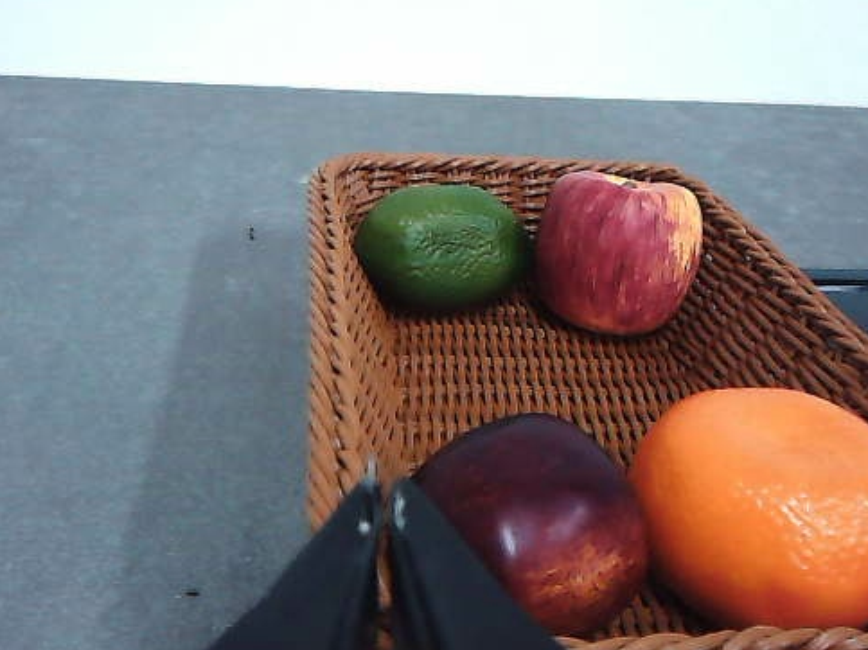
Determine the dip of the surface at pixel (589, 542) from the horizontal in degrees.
43
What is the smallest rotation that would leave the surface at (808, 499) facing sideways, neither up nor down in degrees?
67
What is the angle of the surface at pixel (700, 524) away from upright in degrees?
29
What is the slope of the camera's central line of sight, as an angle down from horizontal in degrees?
32
